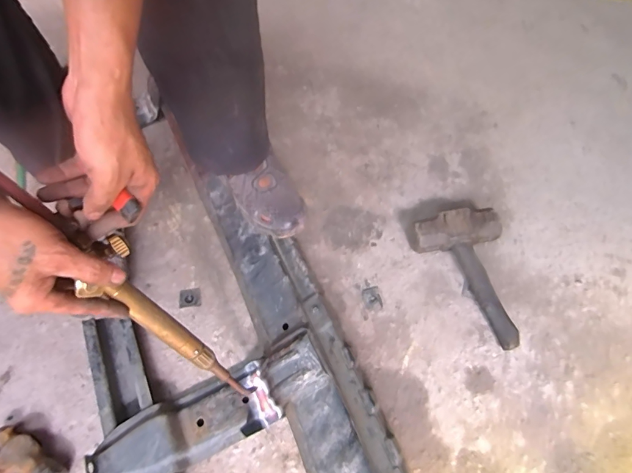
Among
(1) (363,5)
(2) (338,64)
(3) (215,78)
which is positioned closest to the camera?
(3) (215,78)

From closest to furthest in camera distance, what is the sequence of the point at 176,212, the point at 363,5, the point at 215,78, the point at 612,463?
the point at 215,78
the point at 612,463
the point at 176,212
the point at 363,5

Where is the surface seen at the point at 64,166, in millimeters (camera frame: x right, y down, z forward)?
(-238, -67, 366)

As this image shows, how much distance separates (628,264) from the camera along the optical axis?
71.2cm

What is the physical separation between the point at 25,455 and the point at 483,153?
94.9 centimetres

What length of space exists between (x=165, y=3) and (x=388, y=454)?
558mm

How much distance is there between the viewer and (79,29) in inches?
11.14

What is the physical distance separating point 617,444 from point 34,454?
84.1cm

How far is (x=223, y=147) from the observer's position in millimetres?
531

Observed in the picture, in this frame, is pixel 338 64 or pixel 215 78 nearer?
pixel 215 78

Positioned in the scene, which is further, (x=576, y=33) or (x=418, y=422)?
(x=576, y=33)

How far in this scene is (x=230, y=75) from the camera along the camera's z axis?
0.430 metres

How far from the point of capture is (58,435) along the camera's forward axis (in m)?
0.564

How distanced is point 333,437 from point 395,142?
59.7cm

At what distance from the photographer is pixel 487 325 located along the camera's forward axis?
0.656 m

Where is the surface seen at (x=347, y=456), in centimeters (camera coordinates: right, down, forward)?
(3.9, 27.6, 48.4)

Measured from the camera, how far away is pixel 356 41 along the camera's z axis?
102.5 centimetres

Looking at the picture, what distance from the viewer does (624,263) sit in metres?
0.713

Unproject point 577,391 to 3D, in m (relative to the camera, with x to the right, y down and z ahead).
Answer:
(0.410, 0.243, 0.607)

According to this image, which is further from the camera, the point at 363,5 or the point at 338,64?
the point at 363,5

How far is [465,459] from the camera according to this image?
1.858ft

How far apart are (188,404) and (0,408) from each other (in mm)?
285

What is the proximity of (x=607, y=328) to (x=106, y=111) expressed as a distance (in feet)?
2.598
